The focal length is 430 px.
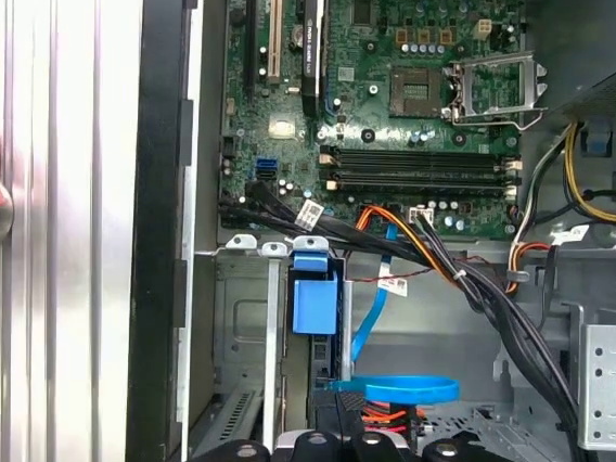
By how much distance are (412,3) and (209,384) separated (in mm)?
352

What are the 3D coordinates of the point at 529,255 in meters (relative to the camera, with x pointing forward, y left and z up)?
(0.319, -0.166, -0.018)

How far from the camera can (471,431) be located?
0.321m

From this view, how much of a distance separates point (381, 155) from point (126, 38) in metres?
0.247

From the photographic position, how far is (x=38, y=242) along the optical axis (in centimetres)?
37.4

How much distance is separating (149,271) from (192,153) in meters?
0.058

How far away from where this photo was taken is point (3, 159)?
376mm

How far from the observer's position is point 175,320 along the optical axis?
0.197 m

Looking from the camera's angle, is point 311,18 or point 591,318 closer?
point 591,318

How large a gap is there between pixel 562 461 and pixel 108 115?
0.437m

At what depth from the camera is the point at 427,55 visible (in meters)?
0.358

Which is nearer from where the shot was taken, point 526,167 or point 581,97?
point 581,97

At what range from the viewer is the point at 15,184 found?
0.376 metres

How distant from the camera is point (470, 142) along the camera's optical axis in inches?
13.96

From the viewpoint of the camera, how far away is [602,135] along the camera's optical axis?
1.188 feet

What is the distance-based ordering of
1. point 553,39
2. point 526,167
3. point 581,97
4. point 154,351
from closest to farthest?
point 154,351
point 581,97
point 553,39
point 526,167

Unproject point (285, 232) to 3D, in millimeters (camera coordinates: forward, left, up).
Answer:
(296, 15, -1)
